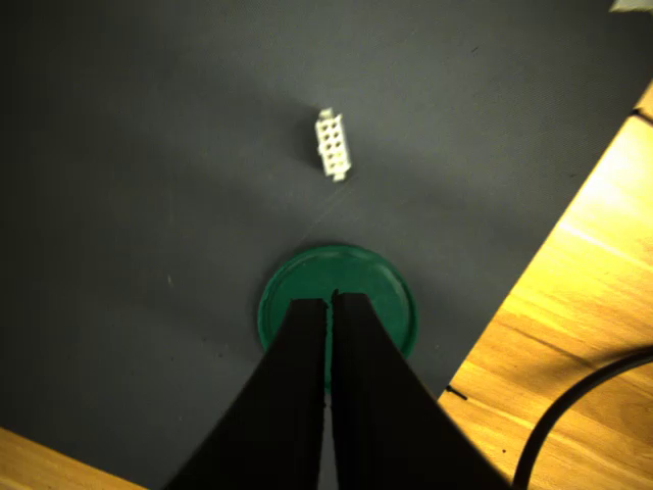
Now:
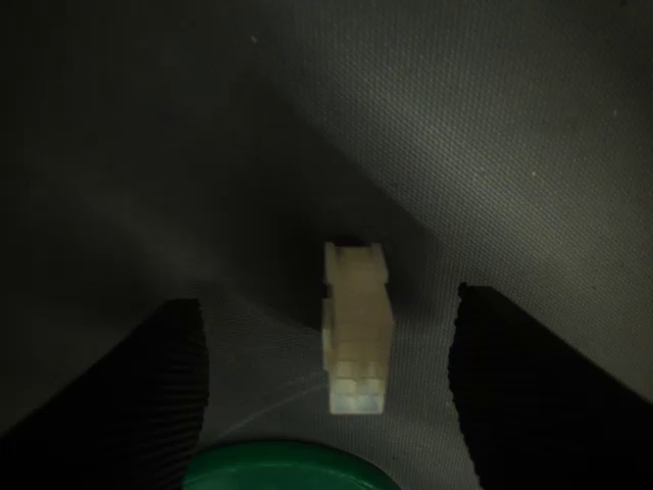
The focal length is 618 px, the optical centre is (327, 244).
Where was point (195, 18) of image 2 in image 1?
[202, 77]
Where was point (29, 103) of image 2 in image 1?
[149, 133]
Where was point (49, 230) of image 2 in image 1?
[168, 189]
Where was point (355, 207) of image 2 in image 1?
[292, 135]
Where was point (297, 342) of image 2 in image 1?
[291, 215]
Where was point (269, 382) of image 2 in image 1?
[286, 242]
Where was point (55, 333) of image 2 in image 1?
[181, 243]
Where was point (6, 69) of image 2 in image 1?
[138, 122]
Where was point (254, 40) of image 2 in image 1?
[226, 77]
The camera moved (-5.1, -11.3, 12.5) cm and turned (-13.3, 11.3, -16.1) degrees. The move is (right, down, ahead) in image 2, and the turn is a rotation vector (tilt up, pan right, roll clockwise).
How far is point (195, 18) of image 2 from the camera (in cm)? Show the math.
Same point in image 1: (202, 77)
Lens distortion: small
Without the rotation = (202, 77) rotated by (13.3, -11.3, 16.1) degrees = (132, -158)
Shift in y = -158 - 18 = -176 px
Pixels from centre = -158 - 244 = -402 px
Depth = (focal length * move down - pixels from centre * move ahead) / shift = (618 * (-11.3) - (-402) * 12.5) / (-176) = (-6983.4 - (-5025)) / (-176) = -1958.4 / (-176) = 11.1 cm
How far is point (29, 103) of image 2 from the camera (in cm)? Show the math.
Same point in image 1: (149, 133)
Lens distortion: small
Without the rotation = (149, 133) rotated by (13.3, -11.3, 16.1) degrees = (54, -113)
Shift in y = -113 - 103 = -216 px
Pixels from centre = -113 - 244 = -357 px
Depth = (focal length * move down - pixels from centre * move ahead) / shift = (618 * (-11.3) - (-357) * 12.5) / (-216) = (-6983.4 - (-4462.5)) / (-216) = -2520.9 / (-216) = 11.7 cm
